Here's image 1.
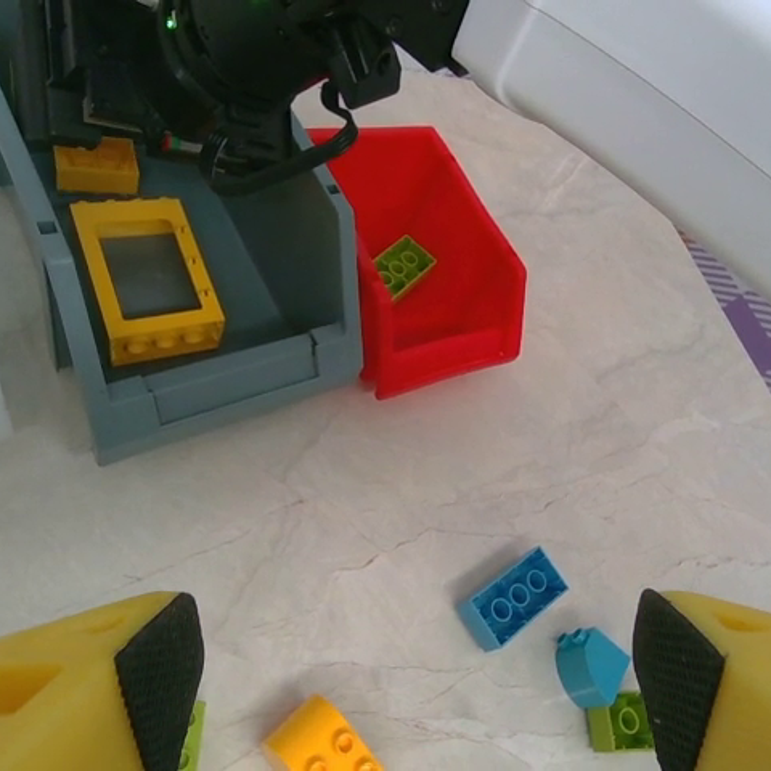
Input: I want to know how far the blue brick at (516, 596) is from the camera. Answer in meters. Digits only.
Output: 0.381
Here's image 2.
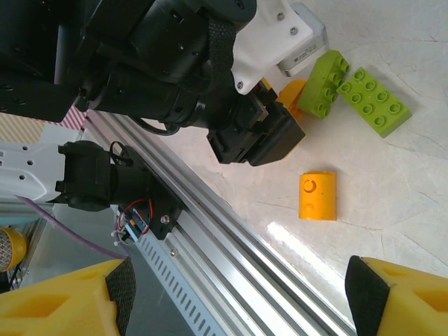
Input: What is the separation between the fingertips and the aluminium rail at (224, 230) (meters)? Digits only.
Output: 0.287
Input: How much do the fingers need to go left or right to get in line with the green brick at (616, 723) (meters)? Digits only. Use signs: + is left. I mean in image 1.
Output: -0.116
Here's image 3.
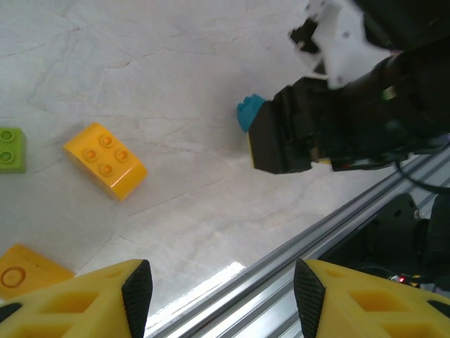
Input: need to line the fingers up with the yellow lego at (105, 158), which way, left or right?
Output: left
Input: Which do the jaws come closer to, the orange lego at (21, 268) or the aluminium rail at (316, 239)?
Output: orange lego
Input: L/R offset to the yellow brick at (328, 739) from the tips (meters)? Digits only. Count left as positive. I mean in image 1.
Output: 0.039
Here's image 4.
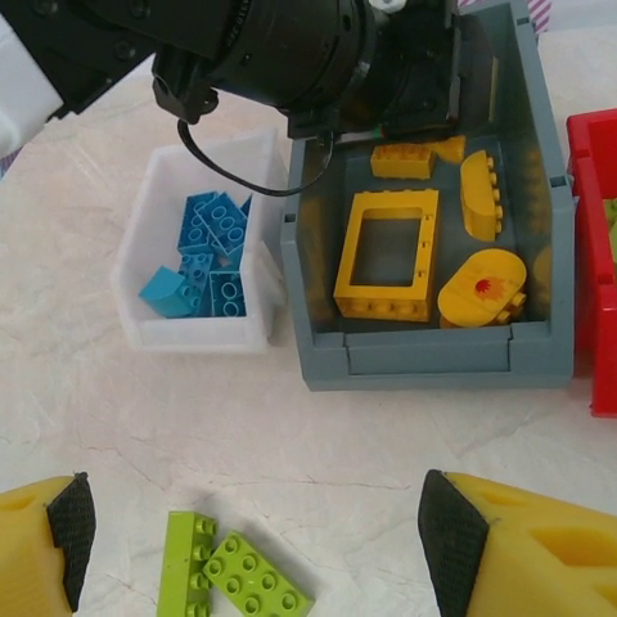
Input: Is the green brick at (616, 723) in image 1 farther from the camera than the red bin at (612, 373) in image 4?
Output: yep
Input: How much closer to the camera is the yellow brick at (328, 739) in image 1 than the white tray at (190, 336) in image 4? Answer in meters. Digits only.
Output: 0.104
